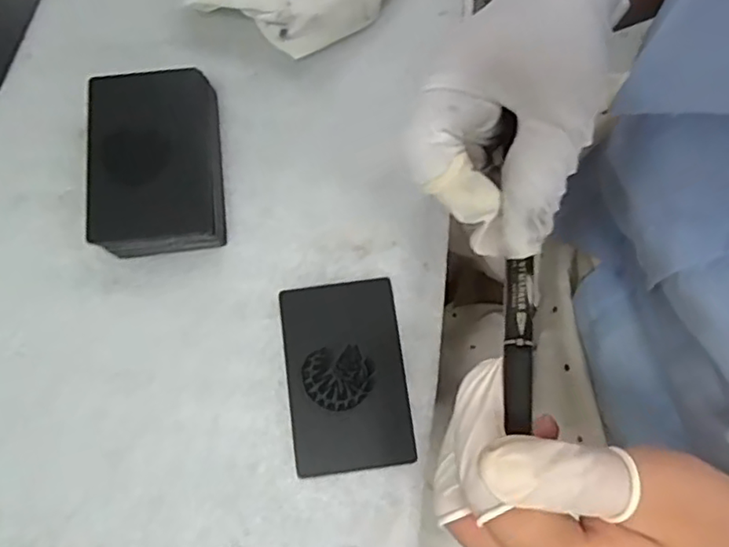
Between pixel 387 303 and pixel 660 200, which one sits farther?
pixel 387 303

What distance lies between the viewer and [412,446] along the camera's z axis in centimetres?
27.4

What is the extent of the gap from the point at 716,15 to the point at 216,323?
231mm

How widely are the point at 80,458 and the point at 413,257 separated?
17.5 centimetres

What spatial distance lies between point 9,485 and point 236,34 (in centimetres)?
24.1

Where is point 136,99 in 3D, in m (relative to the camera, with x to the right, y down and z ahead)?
(-0.110, -0.084, 0.296)

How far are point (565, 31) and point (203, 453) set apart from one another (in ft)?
0.763

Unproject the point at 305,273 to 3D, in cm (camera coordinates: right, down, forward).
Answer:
(-2.8, 0.0, 29.4)

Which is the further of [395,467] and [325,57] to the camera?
[325,57]

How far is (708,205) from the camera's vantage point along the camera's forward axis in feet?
0.743

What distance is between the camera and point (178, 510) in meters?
0.265

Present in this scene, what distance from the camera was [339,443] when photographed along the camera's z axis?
0.900ft

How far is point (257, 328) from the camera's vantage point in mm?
288

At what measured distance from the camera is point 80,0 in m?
0.328

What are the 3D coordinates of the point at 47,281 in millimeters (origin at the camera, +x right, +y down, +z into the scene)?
(-150, 4, 292)

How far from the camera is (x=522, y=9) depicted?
0.250 metres

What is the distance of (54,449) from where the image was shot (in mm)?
271

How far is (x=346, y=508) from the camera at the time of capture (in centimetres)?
26.7

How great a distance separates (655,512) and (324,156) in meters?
0.210

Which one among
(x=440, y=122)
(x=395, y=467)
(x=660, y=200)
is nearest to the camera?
(x=440, y=122)

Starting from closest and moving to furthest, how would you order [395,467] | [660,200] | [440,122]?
[440,122]
[660,200]
[395,467]

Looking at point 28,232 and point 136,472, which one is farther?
point 28,232
